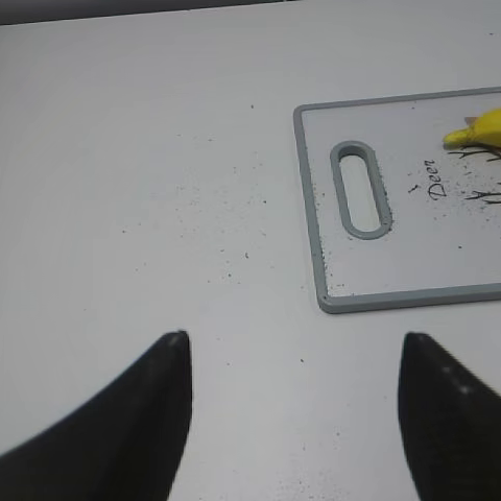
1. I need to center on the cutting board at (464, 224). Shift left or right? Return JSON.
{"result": "right"}
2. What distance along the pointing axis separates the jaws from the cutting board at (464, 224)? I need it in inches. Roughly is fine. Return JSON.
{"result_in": 11}
